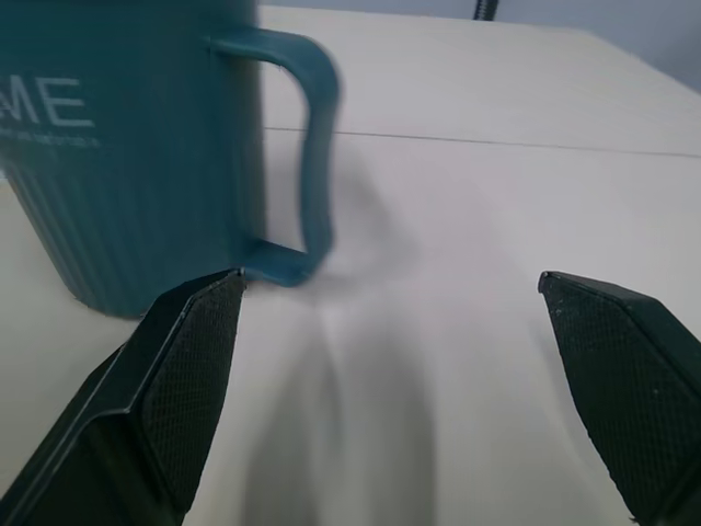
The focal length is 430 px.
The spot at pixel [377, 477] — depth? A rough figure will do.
About 11 cm from the camera.
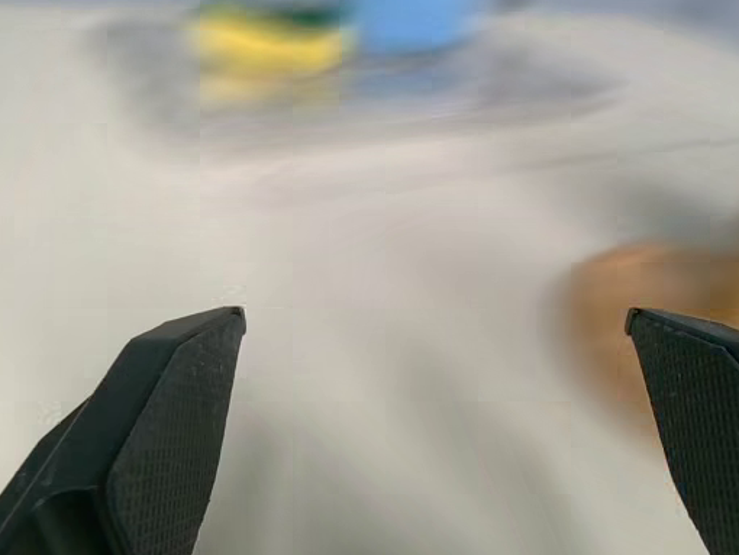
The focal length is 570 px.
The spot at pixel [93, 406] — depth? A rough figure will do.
About 7 cm from the camera.
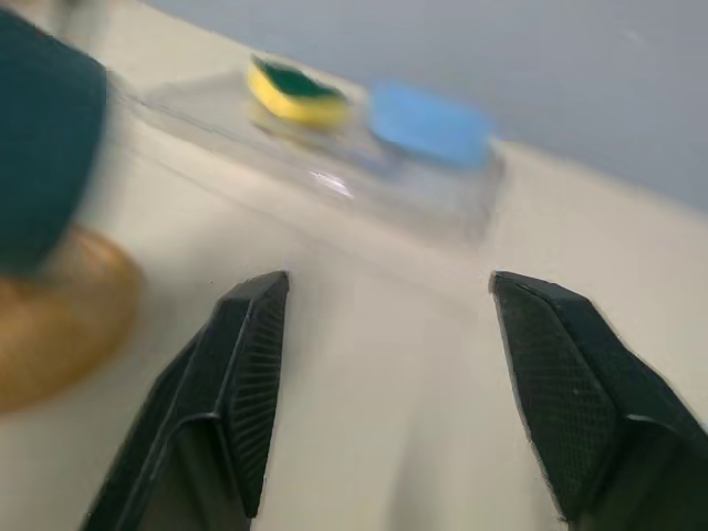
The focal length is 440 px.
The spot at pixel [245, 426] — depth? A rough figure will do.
About 7 cm from the camera.
